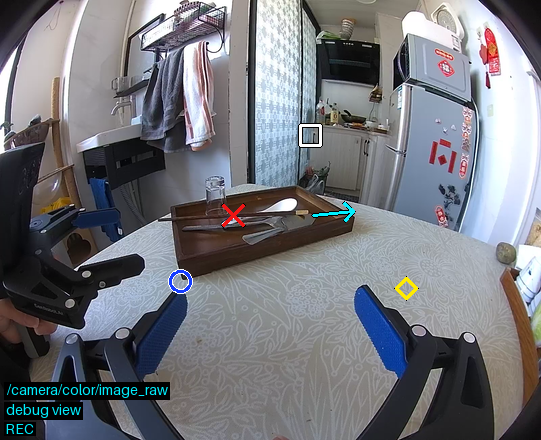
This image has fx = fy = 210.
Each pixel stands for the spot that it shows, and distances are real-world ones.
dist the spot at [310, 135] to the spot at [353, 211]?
~1.867 m
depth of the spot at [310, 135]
Its depth is about 2.008 m.
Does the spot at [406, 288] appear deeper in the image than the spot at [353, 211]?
no
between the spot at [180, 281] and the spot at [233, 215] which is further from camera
The farther one is the spot at [233, 215].
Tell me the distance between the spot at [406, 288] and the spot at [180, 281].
~0.284 m
